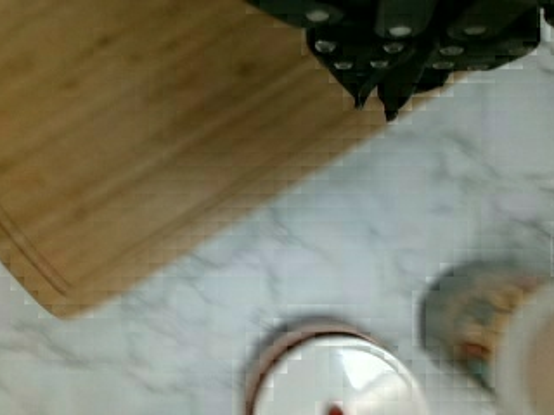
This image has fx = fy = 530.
Q: Relative to the white lidded bowl at (336,381), how far back does the point at (388,293) sit?
1: 6 cm
2: 13 cm
A: 1
Q: Let me know the depth of the point at (542,248).
1: 62 cm
2: 42 cm
A: 2
Q: Tell me how far into the scene the point at (236,85) sits, measured from the camera.
1: 24 cm
2: 40 cm
A: 2
Q: Using depth, how far is the point at (388,293) from the white lidded bowl at (336,381)?
1: 4 cm
2: 9 cm
3: 2 cm
4: 19 cm
A: 2
Q: I want to know how far the point at (194,194) is from the camera.
1: 22 cm
2: 72 cm
3: 40 cm
A: 3
Q: Camera distance of the point at (303,95)?
1: 82 cm
2: 40 cm
3: 19 cm
A: 2
Q: Give the depth of the point at (502,236) relative to the camera.
1: 21 cm
2: 85 cm
3: 42 cm
A: 3
